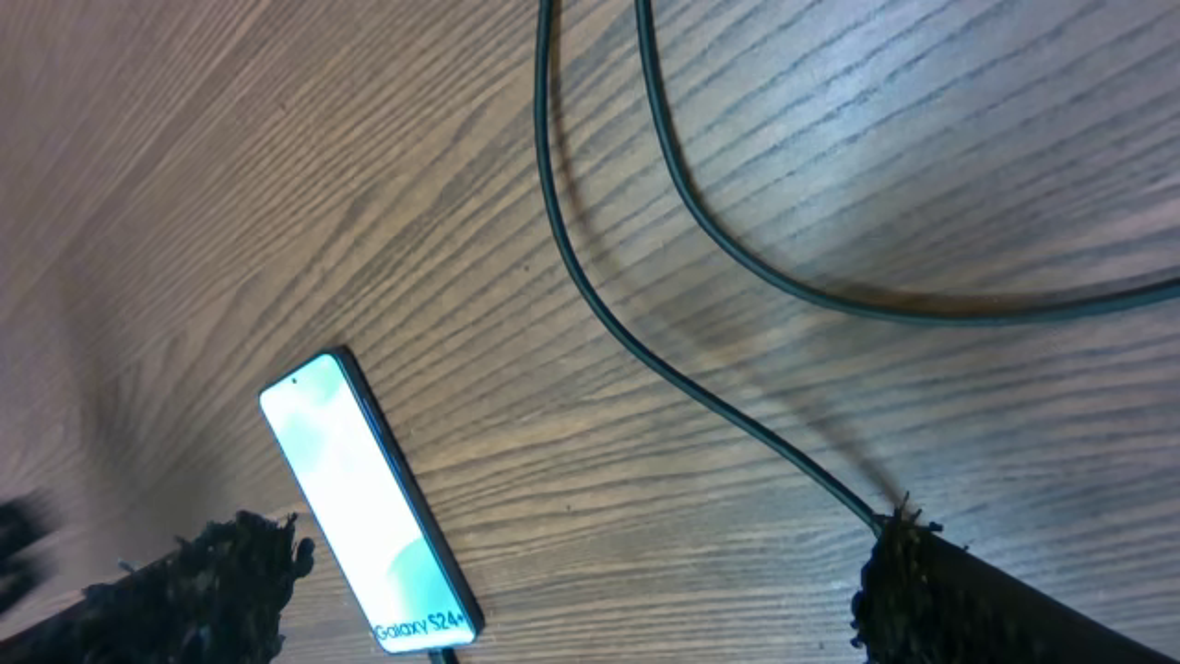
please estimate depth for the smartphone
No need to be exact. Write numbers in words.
thirty centimetres
